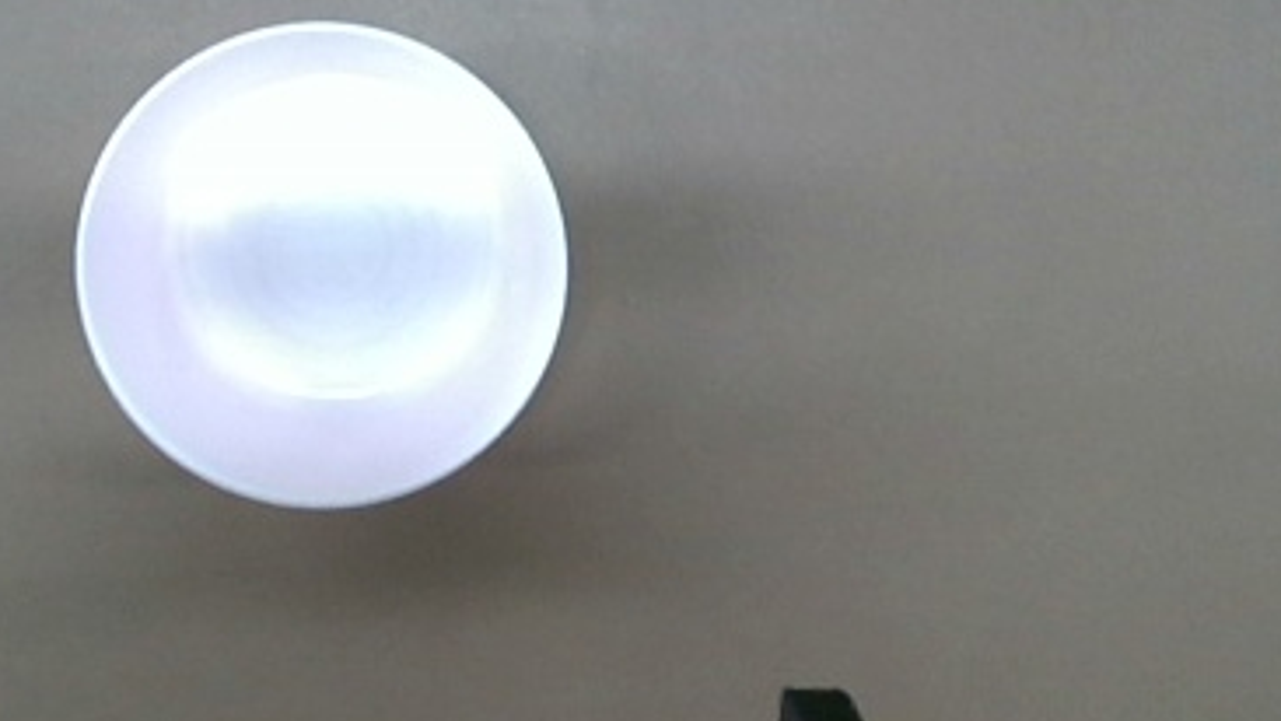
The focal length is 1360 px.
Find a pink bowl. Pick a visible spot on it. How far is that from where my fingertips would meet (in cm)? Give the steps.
Where the fingertips would meet: at (384, 713), depth ~ 16.4 cm
Pink bowl: at (323, 264), depth ~ 37.3 cm
Forward = object depth - fingertip depth = 37.3 - 16.4 = 20.9 cm
Right of the fingertips ~ -3.0 cm
Down from the fingertips ~ -4.5 cm
Straight-line distance = sqrt(forward**2 + right**2 + down**2) = sqrt(20.9**2 + (-3.0)**2 + (-4.5)**2) = 21.6 cm
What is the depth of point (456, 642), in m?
0.383
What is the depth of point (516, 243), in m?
0.363
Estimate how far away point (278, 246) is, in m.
0.372
